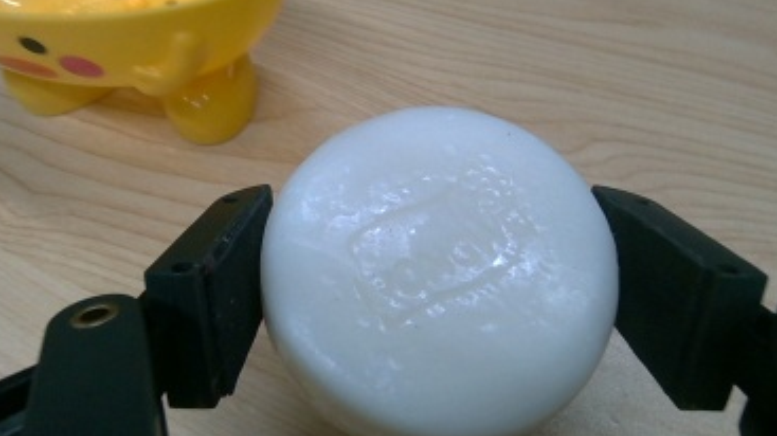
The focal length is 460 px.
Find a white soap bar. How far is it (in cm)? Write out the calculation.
Location: (439, 259)
Endpoints: (263, 279), (617, 279)
Span in pixels = 617 - 263 = 354 px
Actual span ≈ 5.9 cm
Distance from the camera = focal length · actual span / span in pixels = 460 · 5.9 / 354 = 7.7 cm
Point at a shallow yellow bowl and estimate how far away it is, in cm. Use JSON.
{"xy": [94, 17], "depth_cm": 10.4}
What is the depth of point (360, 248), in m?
0.074
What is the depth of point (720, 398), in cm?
7.0
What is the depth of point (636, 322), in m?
0.082
